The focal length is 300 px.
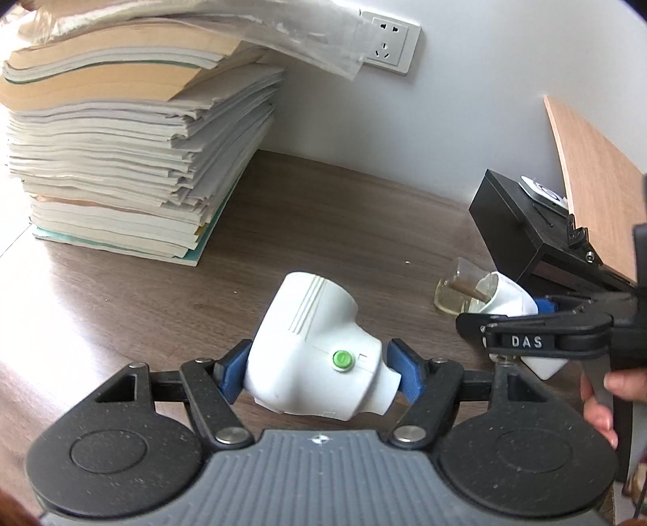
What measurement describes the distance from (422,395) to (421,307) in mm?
180

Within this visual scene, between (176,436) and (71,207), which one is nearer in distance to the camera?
(176,436)

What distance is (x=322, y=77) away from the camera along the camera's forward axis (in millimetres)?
354

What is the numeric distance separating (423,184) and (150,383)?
45.4cm

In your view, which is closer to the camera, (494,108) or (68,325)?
(68,325)

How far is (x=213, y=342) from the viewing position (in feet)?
0.603

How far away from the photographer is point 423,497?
4.2 centimetres

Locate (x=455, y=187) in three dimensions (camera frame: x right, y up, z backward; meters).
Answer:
(0.210, 0.141, -0.432)

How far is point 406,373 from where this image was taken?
111mm

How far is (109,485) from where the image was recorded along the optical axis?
0.037 meters

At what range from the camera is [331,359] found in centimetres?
10.7

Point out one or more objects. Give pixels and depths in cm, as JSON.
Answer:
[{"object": "green button", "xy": [343, 360], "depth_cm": 10.6}, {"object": "dark wooden table", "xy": [323, 226], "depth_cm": 30.3}]

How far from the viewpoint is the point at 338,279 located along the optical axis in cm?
25.1

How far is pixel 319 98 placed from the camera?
374 millimetres

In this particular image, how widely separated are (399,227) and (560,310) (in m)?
0.198

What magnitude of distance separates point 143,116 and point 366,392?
18.7 cm

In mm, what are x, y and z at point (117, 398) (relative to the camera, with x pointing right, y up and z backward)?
(-64, -38, -73)

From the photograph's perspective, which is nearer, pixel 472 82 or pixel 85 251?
pixel 85 251
